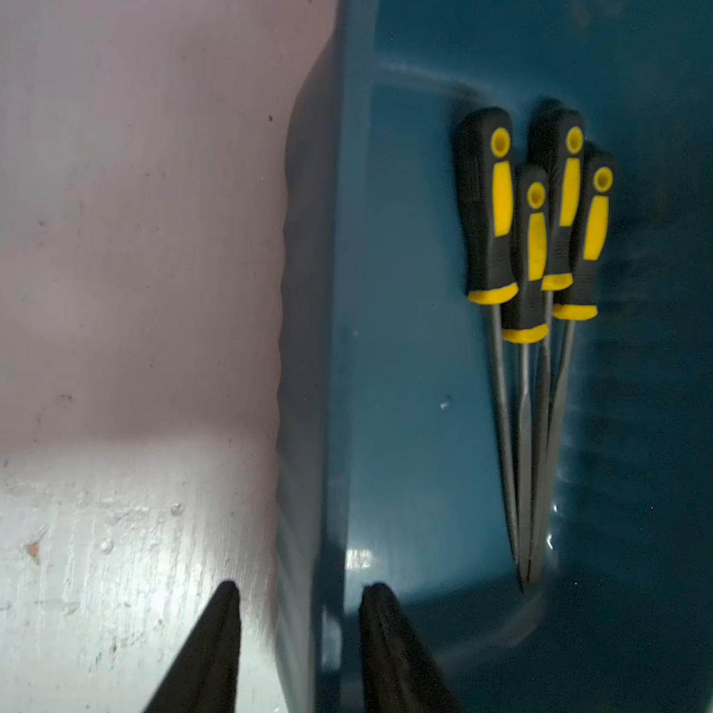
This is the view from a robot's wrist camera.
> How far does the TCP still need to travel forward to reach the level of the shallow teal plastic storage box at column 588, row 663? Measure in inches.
1.6 inches forward.
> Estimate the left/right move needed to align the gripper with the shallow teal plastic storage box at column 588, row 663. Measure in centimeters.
Probably 11.8 centimeters right.
